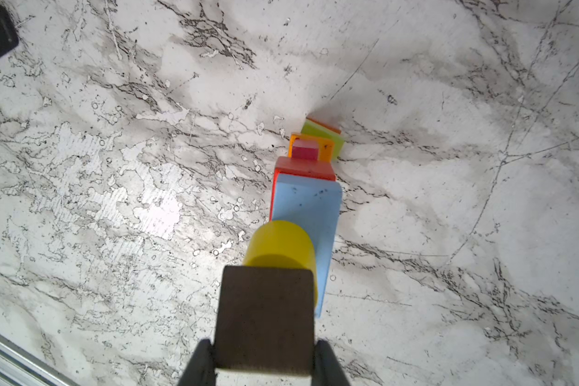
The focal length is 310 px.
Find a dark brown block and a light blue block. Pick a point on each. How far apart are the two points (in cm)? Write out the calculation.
Dark brown block: at (265, 314), depth: about 9.5 cm
Light blue block: at (308, 207), depth: about 13.4 cm
Gap across the image: about 3.3 cm
Depth gap = 13.4 - 9.5 = 3.9 cm
Straight-line distance = sqrt(gap across the image^2 + depth gap^2) = sqrt(3.3^2 + 3.9^2) = 5.1 cm
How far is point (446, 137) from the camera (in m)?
0.247
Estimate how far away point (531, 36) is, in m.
0.224
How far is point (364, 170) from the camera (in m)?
0.261
